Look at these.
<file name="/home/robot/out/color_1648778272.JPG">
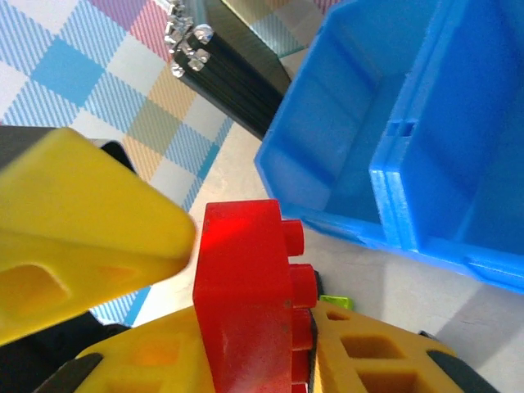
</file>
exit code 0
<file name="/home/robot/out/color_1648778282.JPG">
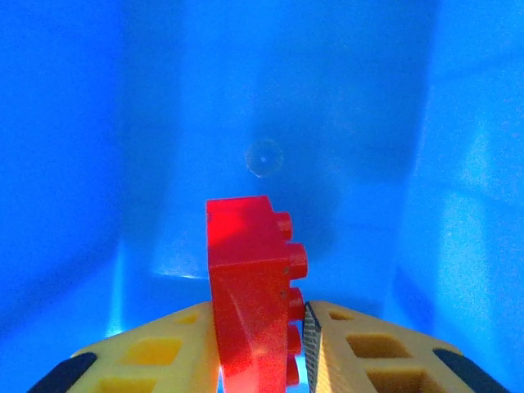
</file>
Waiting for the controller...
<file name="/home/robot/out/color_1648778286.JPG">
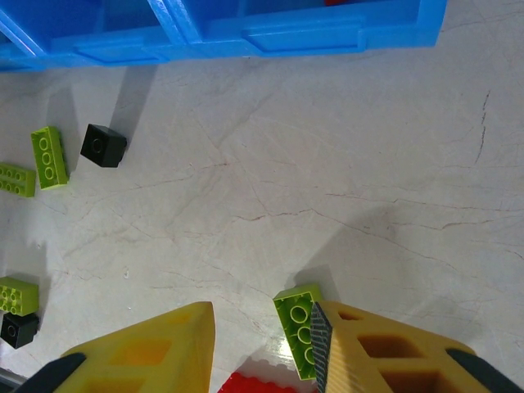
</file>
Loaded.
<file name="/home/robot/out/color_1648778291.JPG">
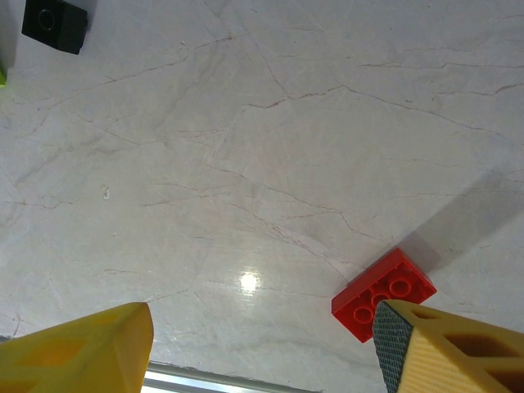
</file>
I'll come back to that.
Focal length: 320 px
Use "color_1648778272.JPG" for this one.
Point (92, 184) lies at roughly 2.5 inches from the camera.
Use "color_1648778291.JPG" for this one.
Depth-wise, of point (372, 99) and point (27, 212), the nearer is point (372, 99).
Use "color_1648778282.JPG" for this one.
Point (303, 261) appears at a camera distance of 3.3 inches.
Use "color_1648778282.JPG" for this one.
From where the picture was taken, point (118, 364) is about 2.3 inches away.
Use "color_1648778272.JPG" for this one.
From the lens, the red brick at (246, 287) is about 2.5 inches away.
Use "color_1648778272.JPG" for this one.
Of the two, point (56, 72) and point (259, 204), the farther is point (56, 72).
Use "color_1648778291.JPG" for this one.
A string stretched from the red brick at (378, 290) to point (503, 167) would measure 4.4 inches.
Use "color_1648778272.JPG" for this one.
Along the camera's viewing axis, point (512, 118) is 10.8 inches out.
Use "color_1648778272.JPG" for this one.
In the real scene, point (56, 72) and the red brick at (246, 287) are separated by 25.3 inches, point to point.
